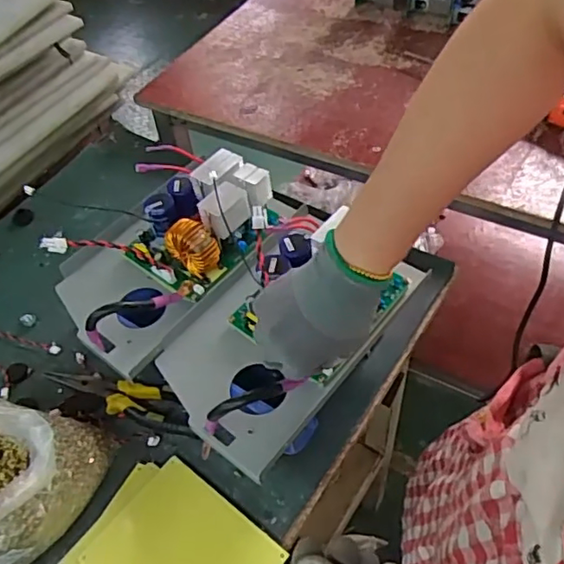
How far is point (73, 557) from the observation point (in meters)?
0.54

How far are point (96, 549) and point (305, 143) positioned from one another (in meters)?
0.55

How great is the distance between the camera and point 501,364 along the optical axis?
3.494ft

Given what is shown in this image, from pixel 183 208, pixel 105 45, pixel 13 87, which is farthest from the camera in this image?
pixel 105 45

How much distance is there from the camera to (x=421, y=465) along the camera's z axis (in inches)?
27.09

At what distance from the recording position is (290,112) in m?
0.85

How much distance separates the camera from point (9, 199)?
0.92 m

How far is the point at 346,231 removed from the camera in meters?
0.43

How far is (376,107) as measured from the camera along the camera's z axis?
83.0 cm

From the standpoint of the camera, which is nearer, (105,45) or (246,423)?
(246,423)

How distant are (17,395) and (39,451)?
20.9 cm

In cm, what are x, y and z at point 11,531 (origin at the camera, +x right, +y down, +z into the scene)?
(-21.2, 19.6, 45.5)

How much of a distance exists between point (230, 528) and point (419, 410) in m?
0.88

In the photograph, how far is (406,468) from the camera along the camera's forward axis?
1316 millimetres

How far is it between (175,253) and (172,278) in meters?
0.03

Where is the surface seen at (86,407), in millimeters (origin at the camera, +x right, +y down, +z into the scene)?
(-215, 138, 638)

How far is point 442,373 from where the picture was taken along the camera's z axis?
1060 mm

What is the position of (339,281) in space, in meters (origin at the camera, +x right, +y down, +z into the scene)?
(0.042, 0.000, 0.427)

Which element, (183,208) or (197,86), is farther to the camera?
(197,86)

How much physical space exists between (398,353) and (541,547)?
15.62 inches

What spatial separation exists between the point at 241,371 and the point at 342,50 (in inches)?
24.35

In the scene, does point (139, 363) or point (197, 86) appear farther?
point (197, 86)

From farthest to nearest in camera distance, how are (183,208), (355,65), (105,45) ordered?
(105,45) > (355,65) > (183,208)
